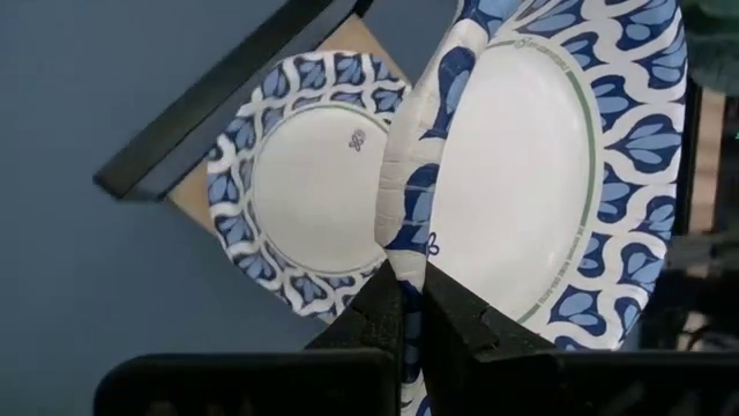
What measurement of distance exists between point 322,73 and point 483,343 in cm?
23.2

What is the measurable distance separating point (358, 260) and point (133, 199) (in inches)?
6.71

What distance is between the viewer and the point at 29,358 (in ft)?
0.855

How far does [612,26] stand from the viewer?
14.4 centimetres

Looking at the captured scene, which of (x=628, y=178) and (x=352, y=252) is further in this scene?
(x=352, y=252)

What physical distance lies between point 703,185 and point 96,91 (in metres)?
0.886

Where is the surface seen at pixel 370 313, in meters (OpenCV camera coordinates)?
(-0.001, 0.019, 0.071)

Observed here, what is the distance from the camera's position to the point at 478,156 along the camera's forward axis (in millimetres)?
142

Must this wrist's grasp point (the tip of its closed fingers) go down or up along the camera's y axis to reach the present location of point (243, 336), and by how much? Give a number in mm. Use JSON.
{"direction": "down", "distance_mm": 88}

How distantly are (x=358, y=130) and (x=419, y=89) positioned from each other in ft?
0.669

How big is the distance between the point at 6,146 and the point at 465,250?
0.982 feet

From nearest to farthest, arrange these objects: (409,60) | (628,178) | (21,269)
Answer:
1. (628,178)
2. (21,269)
3. (409,60)

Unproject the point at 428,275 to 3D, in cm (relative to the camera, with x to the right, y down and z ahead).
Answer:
(1.4, 1.6, 9.2)

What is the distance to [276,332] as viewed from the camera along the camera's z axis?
0.335 m

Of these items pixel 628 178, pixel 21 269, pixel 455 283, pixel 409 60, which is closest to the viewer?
pixel 455 283

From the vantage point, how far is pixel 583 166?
0.555 ft

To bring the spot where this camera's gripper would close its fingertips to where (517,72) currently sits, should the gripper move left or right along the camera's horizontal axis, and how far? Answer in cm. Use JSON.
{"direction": "right", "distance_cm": 4.6}

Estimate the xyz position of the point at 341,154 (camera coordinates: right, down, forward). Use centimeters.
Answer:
(-2.4, -4.4, 28.2)

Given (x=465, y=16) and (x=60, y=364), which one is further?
(x=60, y=364)

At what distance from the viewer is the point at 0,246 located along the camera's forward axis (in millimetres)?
248

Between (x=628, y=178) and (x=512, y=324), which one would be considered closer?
(x=512, y=324)

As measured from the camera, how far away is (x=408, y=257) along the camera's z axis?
8.5 cm

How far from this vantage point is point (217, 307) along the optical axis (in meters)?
0.311

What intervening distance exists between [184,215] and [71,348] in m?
0.123

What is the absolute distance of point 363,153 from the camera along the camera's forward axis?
0.942 ft

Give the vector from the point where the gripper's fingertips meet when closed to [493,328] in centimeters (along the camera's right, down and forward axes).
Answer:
(1.1, 0.1, -4.4)

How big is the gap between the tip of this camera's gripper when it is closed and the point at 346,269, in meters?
0.175
